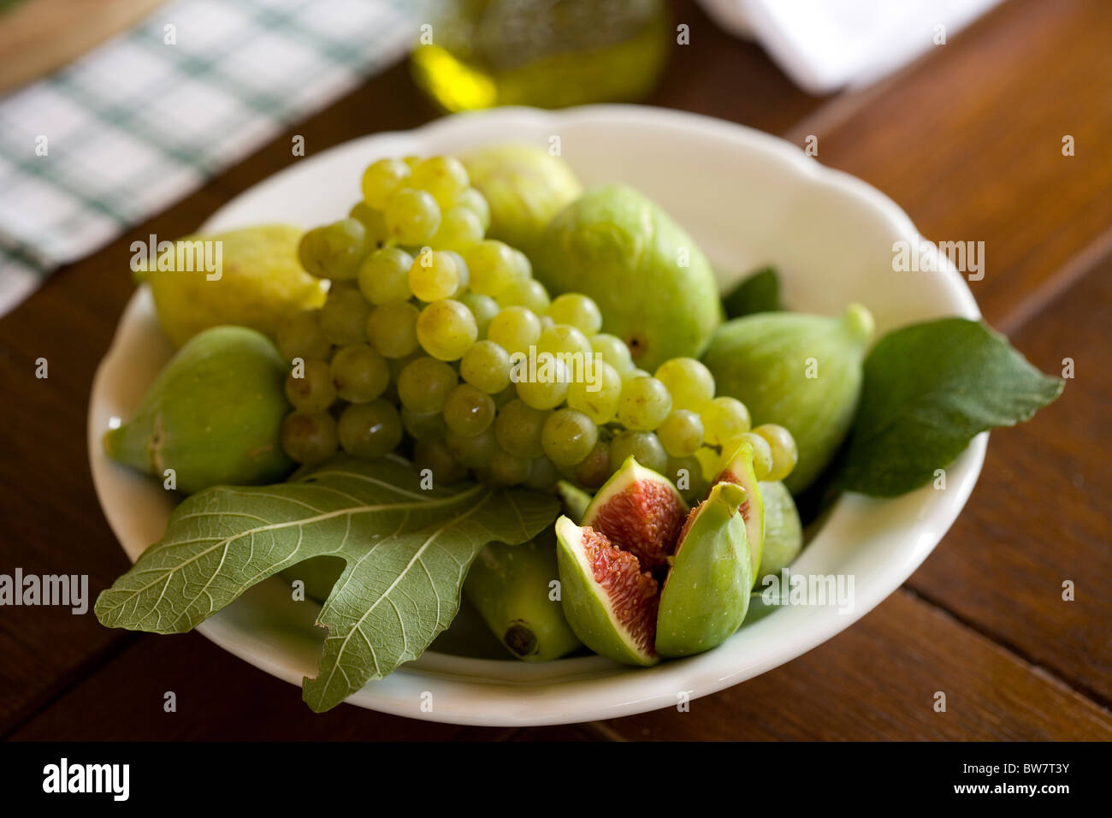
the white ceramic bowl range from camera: 23 inches
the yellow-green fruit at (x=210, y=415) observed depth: 19 inches
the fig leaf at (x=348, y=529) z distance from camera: 18 inches
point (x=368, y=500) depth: 19 inches
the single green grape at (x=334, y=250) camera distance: 19 inches
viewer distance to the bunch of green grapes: 18 inches
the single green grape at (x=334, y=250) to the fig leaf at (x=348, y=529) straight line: 3 inches
